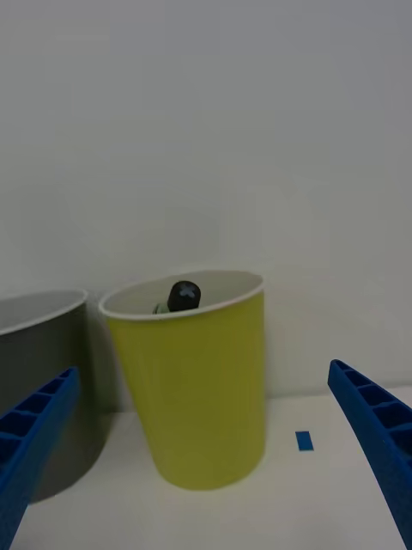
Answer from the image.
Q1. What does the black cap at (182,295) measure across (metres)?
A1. roughly 0.031 metres

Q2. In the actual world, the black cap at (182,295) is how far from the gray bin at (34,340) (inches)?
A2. roughly 7.1 inches

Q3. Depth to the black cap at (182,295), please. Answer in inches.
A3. roughly 12.8 inches

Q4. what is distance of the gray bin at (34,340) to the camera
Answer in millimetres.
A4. roughly 370 millimetres

